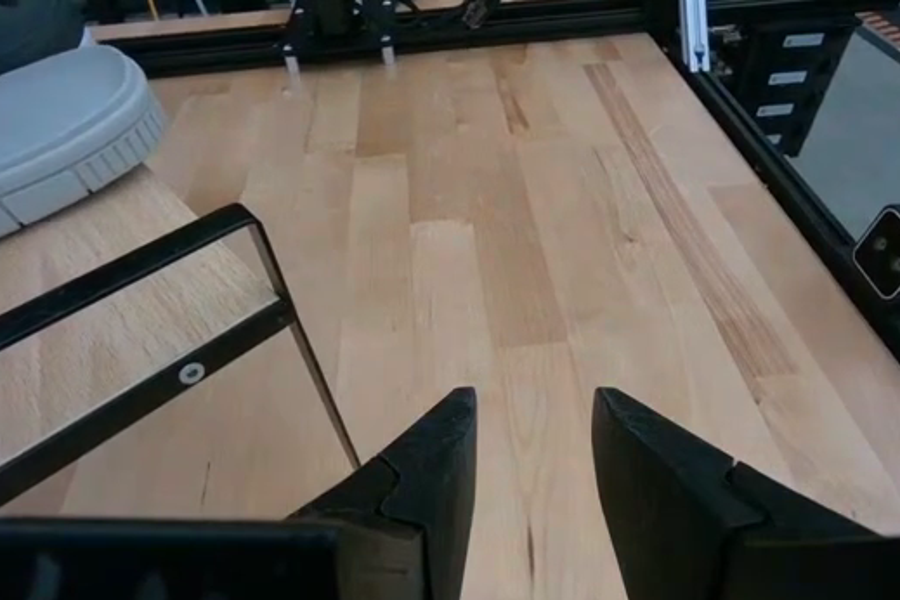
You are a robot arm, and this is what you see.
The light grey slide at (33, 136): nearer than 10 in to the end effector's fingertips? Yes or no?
Yes
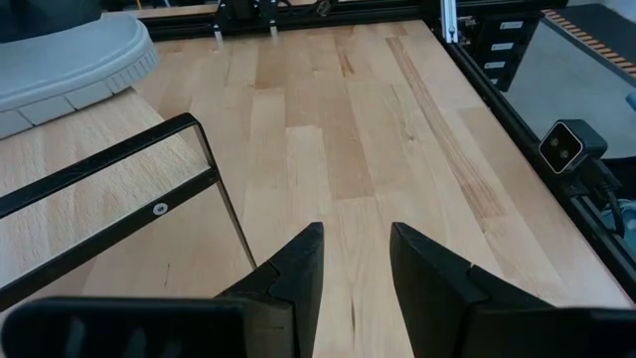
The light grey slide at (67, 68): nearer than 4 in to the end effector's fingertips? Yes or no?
No
